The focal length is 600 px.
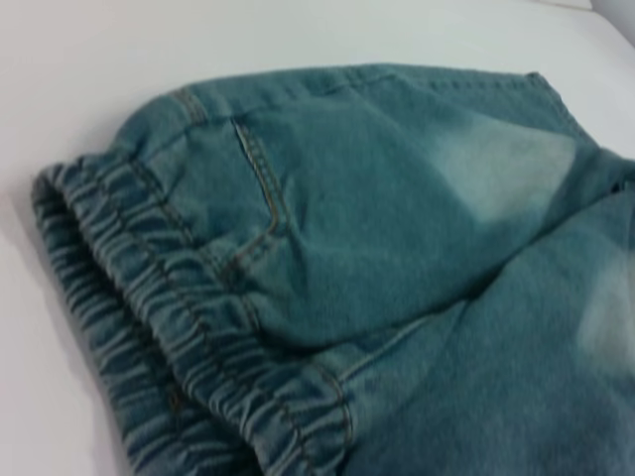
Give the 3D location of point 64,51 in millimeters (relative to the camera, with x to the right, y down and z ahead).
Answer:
(-124, -96, 309)

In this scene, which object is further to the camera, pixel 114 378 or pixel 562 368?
pixel 562 368

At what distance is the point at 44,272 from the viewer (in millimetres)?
242

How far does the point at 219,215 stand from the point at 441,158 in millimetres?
192

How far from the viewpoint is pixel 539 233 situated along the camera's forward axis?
0.410 m

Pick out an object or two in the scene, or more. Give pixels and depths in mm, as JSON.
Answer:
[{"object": "gathered waist", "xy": [179, 328], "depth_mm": 237}]

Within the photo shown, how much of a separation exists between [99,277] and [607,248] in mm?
322

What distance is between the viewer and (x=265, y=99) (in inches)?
13.94

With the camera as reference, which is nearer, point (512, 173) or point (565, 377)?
point (565, 377)

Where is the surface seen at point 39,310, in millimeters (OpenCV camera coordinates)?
(-103, 27, 232)

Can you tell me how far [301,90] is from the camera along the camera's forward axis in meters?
0.378

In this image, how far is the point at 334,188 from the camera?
1.124 feet

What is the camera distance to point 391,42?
0.488 metres

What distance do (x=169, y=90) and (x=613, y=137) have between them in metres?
0.462

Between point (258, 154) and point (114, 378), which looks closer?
point (114, 378)

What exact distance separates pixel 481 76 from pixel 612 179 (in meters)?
0.137

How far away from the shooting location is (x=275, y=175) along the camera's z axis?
32.5 centimetres

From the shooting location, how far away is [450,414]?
11.28 inches
